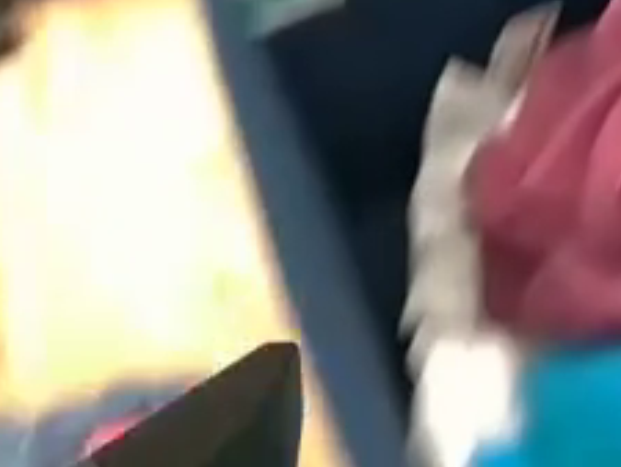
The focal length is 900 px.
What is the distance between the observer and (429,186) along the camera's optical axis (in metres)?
0.432

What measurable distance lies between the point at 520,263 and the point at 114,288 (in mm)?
298

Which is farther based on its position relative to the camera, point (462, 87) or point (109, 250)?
point (109, 250)

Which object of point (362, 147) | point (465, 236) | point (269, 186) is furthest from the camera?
point (362, 147)

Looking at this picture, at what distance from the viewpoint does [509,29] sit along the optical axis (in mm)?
456

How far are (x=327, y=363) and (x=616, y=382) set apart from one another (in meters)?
0.091

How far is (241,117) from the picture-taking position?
313 mm

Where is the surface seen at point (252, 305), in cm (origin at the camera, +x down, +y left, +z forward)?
(4.4, 3.3, 55.4)

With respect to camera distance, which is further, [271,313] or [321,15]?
[271,313]

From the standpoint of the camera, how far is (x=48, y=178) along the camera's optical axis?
2.036ft

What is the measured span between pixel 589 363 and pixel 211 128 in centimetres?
38.1

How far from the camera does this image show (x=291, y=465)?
10.1 cm

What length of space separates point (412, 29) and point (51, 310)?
0.289 meters

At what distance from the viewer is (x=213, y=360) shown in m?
0.543

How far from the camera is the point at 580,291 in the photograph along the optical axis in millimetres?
332

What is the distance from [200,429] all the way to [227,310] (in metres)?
0.475

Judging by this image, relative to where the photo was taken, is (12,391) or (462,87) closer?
(462,87)

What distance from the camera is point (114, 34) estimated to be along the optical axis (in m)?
0.668

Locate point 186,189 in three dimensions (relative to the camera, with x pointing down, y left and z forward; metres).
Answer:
(-0.029, 0.078, 0.599)

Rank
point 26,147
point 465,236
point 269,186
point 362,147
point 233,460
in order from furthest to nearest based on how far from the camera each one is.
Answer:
point 26,147 > point 362,147 > point 465,236 > point 269,186 > point 233,460

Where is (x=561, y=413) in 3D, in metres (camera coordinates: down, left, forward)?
(0.062, -0.087, 0.301)

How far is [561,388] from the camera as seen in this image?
0.302 m
